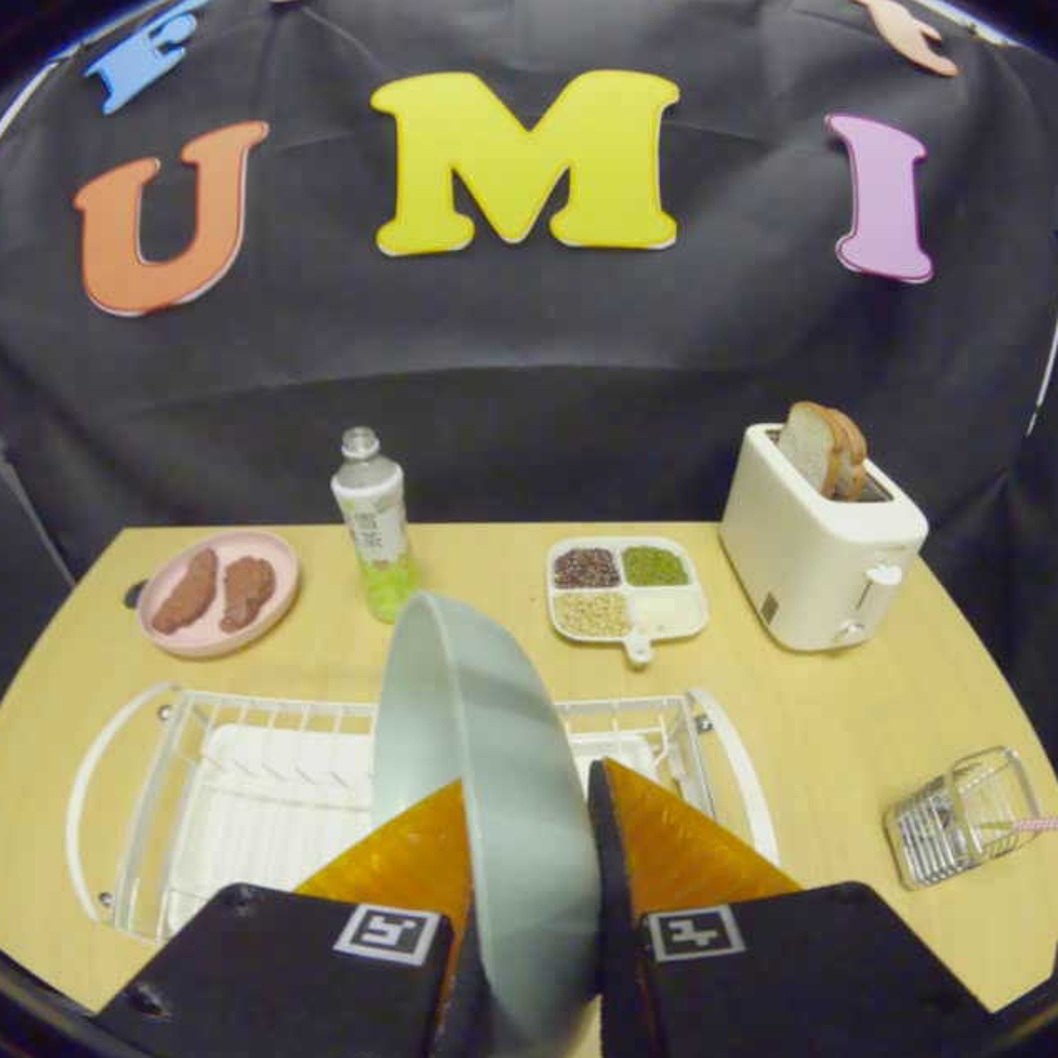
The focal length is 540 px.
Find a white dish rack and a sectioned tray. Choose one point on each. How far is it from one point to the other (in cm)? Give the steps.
White dish rack: at (225, 787), depth: about 34.2 cm
Sectioned tray: at (628, 588), depth: about 57.4 cm
Offset in the image plane: about 39.6 cm
Depth offset = 57.4 - 34.2 = 23.2 cm
Distance = sqrt(offset in the image plane^2 + depth offset^2) = sqrt(39.6^2 + 23.2^2) = 45.9 cm
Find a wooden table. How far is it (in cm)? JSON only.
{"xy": [875, 728], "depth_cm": 42.2}
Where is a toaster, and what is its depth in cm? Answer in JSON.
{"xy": [818, 545], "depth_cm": 43.4}
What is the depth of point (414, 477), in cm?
72.3
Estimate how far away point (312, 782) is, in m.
0.362
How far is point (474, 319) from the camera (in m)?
0.581
